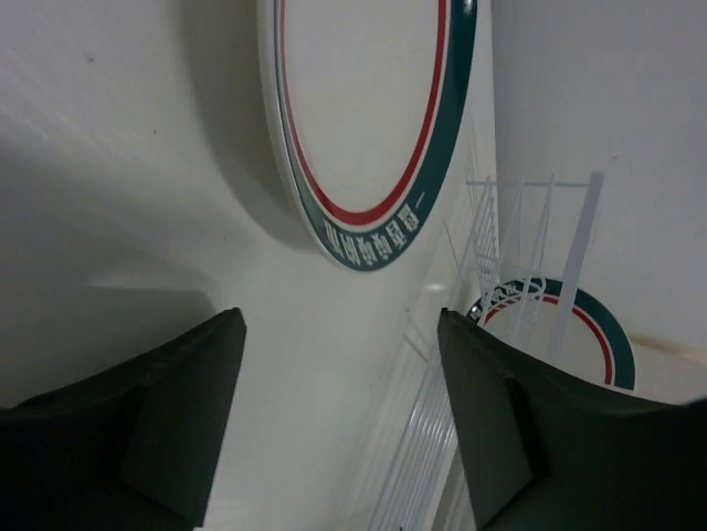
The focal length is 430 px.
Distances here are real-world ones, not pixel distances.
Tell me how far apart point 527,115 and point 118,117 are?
1.794 feet

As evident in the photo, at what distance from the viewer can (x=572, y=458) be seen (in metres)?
0.059

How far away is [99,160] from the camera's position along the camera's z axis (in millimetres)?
102

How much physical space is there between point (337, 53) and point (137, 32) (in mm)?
93

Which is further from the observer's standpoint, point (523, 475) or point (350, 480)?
point (350, 480)

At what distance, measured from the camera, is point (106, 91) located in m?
0.099

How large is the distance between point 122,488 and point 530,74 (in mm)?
549

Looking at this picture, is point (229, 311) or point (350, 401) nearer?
point (229, 311)

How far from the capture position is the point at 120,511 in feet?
0.248

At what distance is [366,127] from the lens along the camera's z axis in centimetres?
21.3

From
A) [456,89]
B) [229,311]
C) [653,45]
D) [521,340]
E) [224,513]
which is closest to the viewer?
[229,311]

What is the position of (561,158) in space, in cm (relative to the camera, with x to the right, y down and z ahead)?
(28.4, -14.9, 59.8)

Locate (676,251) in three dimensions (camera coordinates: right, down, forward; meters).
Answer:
(0.515, -0.023, 0.691)

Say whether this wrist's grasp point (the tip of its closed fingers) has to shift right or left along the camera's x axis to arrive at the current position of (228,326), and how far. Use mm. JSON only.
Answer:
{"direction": "left", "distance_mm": 33}

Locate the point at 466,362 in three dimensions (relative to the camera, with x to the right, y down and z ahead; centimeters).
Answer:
(2.9, 2.5, 11.4)

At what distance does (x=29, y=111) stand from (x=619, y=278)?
94.1cm

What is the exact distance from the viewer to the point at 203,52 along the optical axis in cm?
12.0

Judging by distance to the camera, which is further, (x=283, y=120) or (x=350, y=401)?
(x=350, y=401)

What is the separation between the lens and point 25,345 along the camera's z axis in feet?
0.315

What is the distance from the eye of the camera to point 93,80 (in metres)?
0.096

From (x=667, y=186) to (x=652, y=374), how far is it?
25.86 inches

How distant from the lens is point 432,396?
518mm

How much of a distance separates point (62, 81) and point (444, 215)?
1.061 feet

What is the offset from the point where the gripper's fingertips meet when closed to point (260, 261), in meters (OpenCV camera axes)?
(-0.030, -0.020, 0.016)

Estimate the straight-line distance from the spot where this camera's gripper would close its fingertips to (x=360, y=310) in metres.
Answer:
0.115

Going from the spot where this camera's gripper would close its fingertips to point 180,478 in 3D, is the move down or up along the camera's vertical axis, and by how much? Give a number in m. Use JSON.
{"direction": "down", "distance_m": 0.030}

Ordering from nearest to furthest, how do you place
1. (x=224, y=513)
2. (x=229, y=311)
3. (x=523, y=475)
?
(x=523, y=475)
(x=229, y=311)
(x=224, y=513)
